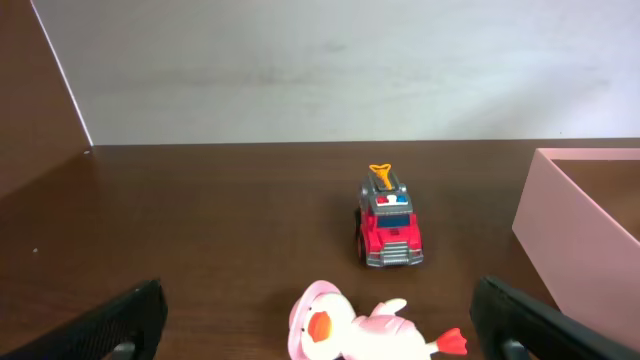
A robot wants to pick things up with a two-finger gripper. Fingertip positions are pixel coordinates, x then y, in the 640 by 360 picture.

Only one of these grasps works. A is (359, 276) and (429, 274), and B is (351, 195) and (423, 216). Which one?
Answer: B

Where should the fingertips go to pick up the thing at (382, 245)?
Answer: [[354, 215], [418, 212]]

